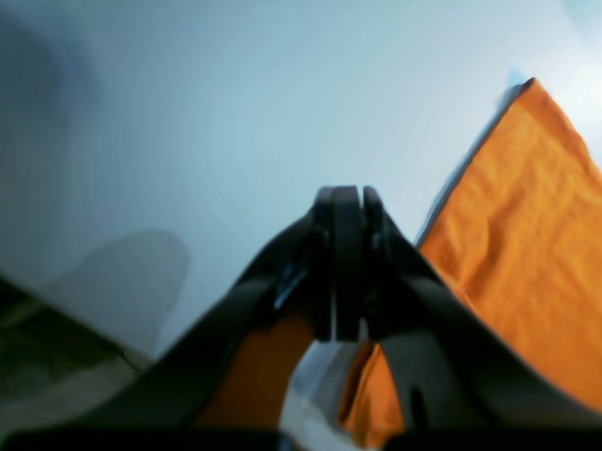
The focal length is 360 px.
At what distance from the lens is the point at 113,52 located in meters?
0.233

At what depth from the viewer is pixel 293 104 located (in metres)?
0.247

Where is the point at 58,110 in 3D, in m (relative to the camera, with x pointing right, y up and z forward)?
(-0.135, 0.065, 0.222)

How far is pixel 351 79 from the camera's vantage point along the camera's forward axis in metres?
0.258

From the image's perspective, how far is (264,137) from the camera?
0.786 feet

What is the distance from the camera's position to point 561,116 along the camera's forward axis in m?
0.269

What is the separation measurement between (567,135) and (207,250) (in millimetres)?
286

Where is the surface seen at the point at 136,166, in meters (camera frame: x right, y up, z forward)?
(-0.094, 0.034, 0.223)

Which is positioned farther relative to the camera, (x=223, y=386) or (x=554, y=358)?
(x=554, y=358)

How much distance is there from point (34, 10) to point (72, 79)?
0.047 m

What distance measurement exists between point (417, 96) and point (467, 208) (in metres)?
0.092

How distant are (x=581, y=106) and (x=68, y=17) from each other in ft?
1.276

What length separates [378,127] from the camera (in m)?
0.254

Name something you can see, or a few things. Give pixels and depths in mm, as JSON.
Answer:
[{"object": "t-shirt", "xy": [577, 255], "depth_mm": 259}]

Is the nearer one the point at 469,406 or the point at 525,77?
the point at 469,406

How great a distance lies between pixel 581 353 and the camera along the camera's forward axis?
0.809 ft

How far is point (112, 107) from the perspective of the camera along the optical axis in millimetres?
227

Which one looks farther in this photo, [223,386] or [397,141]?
[397,141]
